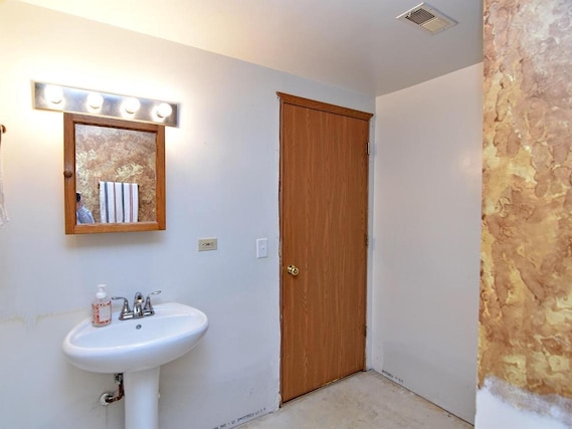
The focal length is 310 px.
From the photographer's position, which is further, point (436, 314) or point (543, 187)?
point (436, 314)

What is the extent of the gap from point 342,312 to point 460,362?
85cm

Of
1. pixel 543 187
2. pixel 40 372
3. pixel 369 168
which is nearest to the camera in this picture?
pixel 543 187

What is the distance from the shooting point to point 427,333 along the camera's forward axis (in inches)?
90.9

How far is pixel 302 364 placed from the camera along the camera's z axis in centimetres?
231

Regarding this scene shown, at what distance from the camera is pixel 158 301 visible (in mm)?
1710

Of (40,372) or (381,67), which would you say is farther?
(381,67)

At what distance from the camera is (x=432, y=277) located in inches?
89.5

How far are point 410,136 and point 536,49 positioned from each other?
1.57 meters

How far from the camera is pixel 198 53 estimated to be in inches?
70.7

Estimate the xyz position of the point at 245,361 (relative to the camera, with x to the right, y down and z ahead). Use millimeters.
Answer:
(-264, 957, 2025)

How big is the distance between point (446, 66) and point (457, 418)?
2329 mm

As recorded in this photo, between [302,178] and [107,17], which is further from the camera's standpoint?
[302,178]

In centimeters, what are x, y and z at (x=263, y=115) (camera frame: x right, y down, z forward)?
(-15, -66, 205)

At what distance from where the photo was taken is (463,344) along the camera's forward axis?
6.85 ft

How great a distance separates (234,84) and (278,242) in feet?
3.48

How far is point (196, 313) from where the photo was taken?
163cm

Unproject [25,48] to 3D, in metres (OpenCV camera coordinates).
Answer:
(-1.17, -0.75, 1.38)

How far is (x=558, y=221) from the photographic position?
825 millimetres

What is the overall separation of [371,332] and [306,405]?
85 cm

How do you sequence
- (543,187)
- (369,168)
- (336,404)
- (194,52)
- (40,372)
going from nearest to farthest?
(543,187), (40,372), (194,52), (336,404), (369,168)

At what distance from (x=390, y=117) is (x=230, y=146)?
4.60 ft

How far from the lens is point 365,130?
261cm
